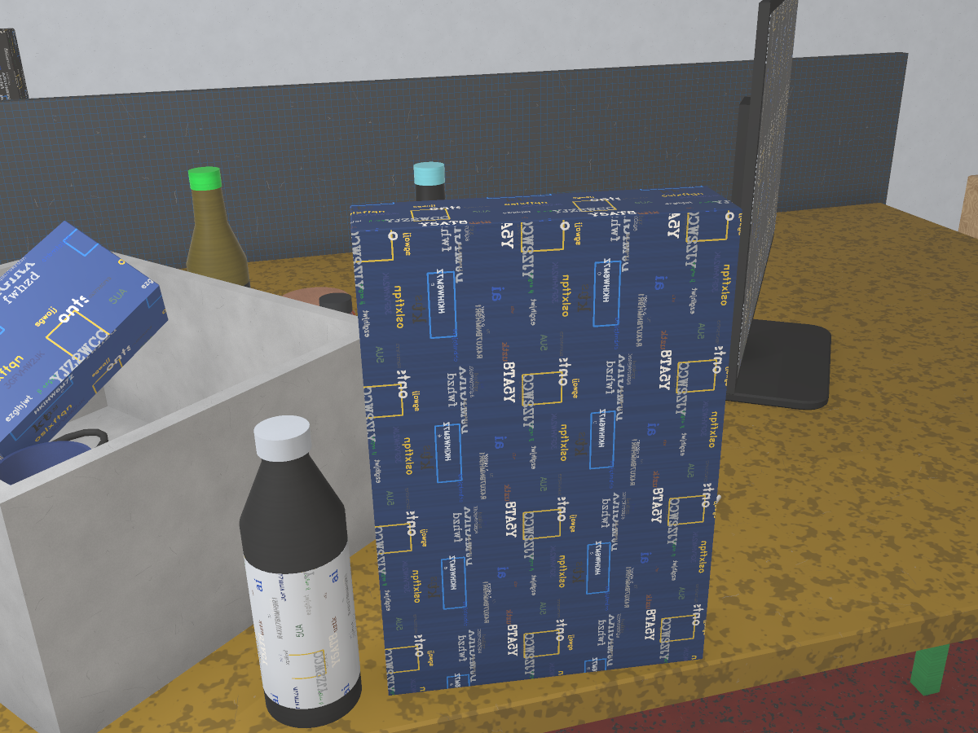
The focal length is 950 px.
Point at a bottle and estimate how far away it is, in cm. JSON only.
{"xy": [299, 581], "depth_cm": 52.6}
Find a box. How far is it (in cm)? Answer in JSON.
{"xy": [544, 427], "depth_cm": 53.1}
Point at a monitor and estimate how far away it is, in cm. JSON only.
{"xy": [773, 346], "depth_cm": 106.4}
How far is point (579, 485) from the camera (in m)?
0.549
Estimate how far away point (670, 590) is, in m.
0.589
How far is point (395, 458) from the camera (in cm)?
52.5
